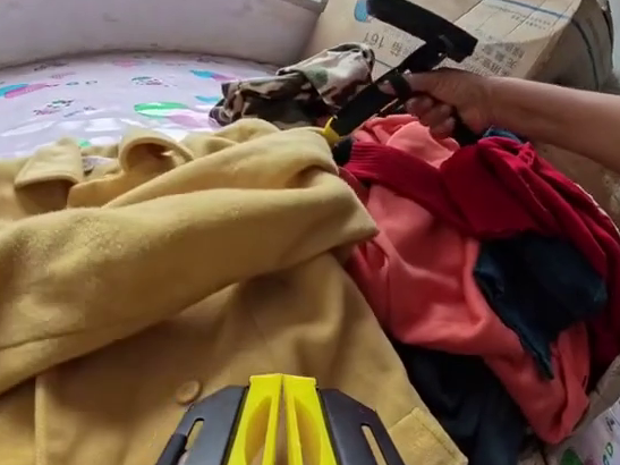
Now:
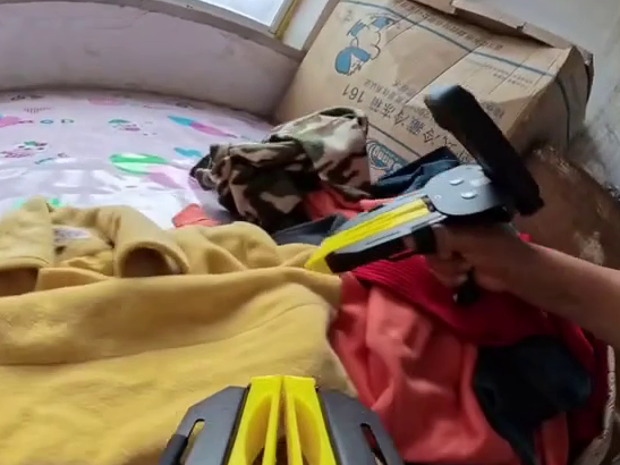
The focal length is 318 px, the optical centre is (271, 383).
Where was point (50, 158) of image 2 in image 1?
[78, 111]
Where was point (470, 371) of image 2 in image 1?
[473, 262]
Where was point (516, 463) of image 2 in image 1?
[526, 359]
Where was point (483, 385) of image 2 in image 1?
[484, 271]
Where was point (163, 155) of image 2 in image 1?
[185, 102]
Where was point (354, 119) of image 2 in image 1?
[359, 52]
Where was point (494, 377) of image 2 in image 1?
[497, 267]
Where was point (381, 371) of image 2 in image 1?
[377, 253]
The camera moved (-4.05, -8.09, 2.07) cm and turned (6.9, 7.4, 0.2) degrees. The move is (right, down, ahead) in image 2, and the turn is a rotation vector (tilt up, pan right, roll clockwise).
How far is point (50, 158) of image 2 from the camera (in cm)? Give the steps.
Same point in image 1: (78, 111)
Lens distortion: too large to triangulate
Depth ≈ 44.3 cm
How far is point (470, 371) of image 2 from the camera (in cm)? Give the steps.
Same point in image 1: (473, 262)
Lens distortion: too large to triangulate
Depth ≈ 30.7 cm
